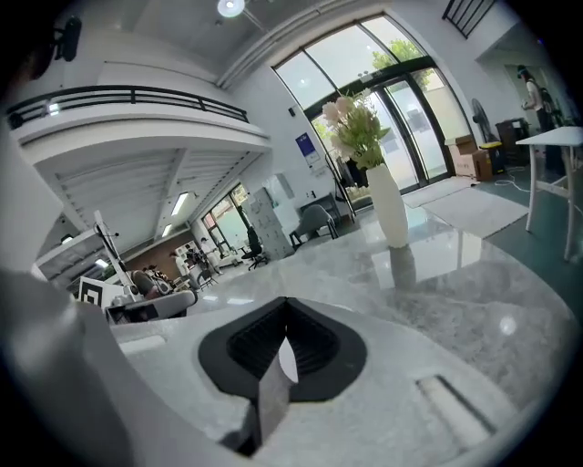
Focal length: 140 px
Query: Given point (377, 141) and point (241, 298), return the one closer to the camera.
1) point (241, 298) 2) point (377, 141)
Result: 2
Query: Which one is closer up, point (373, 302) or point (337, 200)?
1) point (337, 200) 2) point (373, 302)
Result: 2
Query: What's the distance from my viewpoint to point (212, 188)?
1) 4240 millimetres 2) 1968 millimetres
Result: 1
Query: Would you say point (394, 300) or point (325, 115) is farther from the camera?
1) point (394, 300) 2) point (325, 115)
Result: 2
